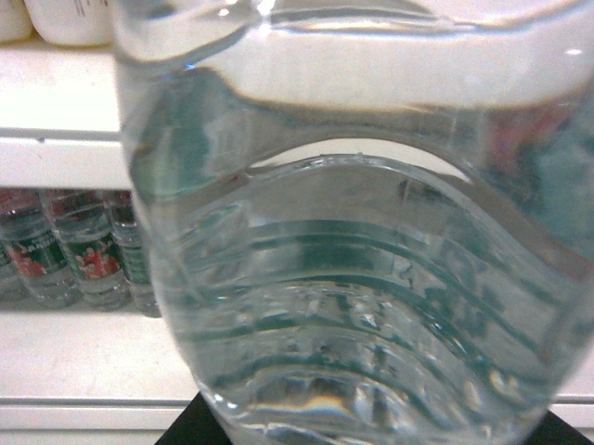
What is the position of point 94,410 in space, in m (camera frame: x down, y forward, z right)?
(0.181, 0.371, -0.210)

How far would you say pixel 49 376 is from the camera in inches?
15.31

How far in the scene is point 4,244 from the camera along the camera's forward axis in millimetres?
383

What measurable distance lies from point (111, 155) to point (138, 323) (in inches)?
11.93

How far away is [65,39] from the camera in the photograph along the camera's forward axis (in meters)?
0.317

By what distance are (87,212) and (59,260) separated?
0.094 meters

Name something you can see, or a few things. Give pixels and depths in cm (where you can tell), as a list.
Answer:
- water bottle [353,279]
- shelf board [75,356]: 40.8 cm

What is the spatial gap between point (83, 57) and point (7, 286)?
1.010 feet

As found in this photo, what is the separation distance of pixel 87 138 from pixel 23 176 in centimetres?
4.5

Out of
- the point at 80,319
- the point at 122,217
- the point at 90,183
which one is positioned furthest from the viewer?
the point at 80,319

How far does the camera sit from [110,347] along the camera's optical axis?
0.418 metres

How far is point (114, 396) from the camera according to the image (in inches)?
14.83

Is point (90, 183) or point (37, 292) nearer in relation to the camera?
point (90, 183)

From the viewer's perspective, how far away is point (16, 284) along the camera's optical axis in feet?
1.468

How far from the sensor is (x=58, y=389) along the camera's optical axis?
0.379 metres

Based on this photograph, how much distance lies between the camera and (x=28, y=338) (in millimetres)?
422

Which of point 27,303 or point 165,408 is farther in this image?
point 27,303

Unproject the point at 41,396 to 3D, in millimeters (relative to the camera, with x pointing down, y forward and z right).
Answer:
(168, 373, -265)
